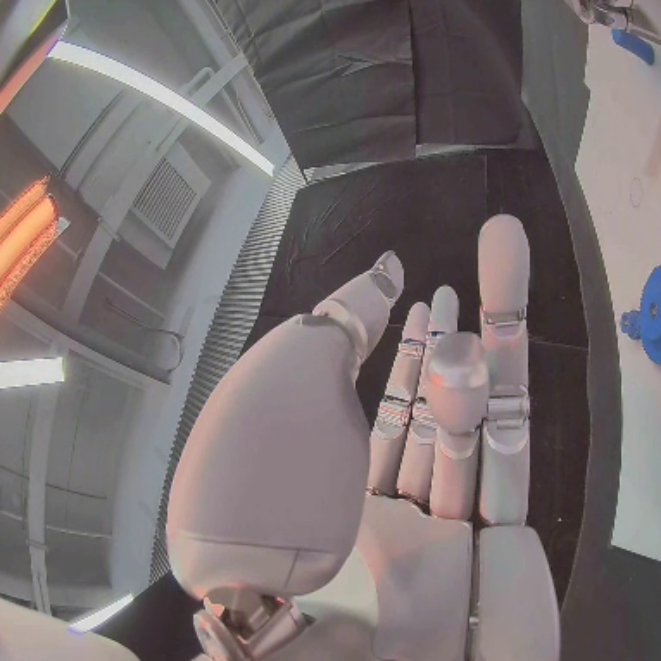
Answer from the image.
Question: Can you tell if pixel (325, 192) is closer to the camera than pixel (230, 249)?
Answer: Yes

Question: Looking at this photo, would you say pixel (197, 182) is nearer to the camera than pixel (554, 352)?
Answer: No

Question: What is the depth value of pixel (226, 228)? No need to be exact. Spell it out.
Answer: One hundred eighty-three centimetres

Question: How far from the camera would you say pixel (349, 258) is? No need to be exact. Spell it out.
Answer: One hundred five centimetres

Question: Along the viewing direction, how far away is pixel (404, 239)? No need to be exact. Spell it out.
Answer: Ninety-seven centimetres

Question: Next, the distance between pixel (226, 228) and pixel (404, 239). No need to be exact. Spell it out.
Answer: One hundred fifty-two centimetres

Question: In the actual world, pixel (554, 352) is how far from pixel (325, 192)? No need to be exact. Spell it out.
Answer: One hundred thirty-four centimetres

